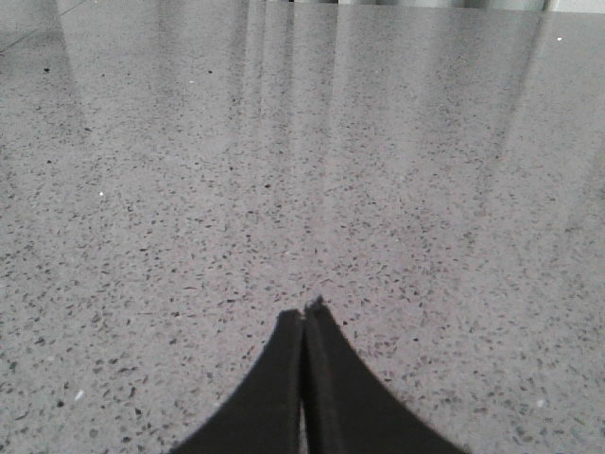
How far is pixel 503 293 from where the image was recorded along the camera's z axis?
188mm

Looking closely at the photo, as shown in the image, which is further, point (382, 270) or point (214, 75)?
point (214, 75)

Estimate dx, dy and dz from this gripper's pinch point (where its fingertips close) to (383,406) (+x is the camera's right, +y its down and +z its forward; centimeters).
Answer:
(1.1, -0.3, -4.5)

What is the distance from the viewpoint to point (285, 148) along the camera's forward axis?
27.9cm

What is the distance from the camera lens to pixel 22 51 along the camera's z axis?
39.9cm

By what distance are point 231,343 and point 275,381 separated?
8.7 centimetres

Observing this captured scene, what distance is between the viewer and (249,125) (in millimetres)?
302

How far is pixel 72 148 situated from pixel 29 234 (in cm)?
7.9

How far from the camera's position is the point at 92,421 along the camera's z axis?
0.458 ft

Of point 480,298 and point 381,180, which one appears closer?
point 480,298

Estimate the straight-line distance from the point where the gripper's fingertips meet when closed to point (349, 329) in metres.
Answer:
0.056

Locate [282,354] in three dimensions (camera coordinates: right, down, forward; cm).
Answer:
(-0.5, 2.6, 9.0)

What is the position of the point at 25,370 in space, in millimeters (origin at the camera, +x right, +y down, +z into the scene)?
(-92, 50, 153)

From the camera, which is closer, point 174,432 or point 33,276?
point 174,432

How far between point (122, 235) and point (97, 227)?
14mm

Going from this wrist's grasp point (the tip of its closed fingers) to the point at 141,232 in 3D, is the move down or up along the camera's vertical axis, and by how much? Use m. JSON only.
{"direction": "up", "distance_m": 0.025}

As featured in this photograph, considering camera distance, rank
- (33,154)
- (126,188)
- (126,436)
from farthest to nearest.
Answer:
1. (33,154)
2. (126,188)
3. (126,436)

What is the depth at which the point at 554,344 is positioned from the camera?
0.169 meters

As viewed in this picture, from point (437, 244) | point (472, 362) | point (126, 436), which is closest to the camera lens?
point (126, 436)

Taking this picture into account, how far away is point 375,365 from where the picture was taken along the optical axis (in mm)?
159

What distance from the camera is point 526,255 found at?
0.681 feet

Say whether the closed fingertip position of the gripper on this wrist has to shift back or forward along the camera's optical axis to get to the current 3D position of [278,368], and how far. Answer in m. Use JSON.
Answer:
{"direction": "back", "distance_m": 0.033}

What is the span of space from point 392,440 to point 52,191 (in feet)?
0.733

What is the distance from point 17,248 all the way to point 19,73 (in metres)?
0.224

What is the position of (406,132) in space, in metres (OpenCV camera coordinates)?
(0.065, -0.055, 0.303)

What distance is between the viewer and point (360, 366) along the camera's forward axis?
85 mm
